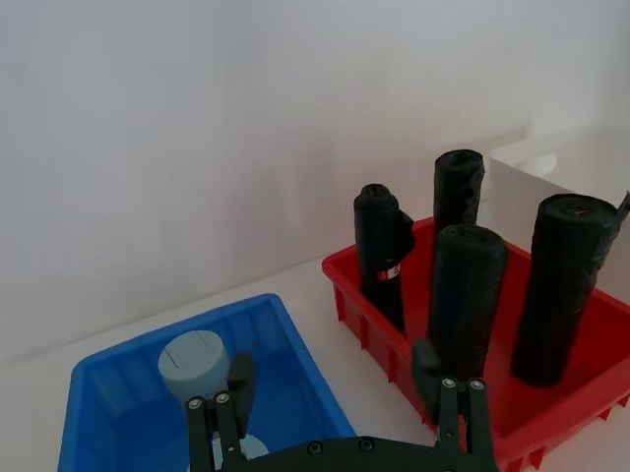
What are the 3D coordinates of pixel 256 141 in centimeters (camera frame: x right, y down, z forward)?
(-6.5, -9.6, 41.8)

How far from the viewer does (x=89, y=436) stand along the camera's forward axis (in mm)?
274

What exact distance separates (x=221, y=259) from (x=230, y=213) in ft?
0.195

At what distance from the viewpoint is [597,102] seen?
0.624m

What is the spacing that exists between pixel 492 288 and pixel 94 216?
360 millimetres

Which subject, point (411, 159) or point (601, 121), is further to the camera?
point (601, 121)

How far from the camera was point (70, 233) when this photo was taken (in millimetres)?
376

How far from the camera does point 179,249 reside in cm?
43.3

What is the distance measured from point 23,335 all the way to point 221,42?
359 millimetres

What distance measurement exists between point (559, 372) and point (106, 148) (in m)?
0.444

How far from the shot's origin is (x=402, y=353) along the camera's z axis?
295mm

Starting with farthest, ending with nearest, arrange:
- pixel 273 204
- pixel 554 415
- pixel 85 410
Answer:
pixel 273 204 > pixel 85 410 > pixel 554 415

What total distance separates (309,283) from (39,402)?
0.983 ft

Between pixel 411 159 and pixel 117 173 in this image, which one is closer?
pixel 117 173

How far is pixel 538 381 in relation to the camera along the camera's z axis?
325 millimetres

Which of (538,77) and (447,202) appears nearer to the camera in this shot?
(447,202)

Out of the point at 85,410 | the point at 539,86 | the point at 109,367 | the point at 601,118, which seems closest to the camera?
the point at 85,410

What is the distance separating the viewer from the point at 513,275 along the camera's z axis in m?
0.385

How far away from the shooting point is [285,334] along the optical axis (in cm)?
31.8

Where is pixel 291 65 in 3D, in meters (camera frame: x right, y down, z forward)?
(-0.026, -0.171, 0.399)

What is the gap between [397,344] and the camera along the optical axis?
299 millimetres

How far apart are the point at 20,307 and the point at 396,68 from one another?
1.564ft

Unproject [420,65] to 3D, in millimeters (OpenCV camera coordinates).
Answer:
(125, -198, 462)
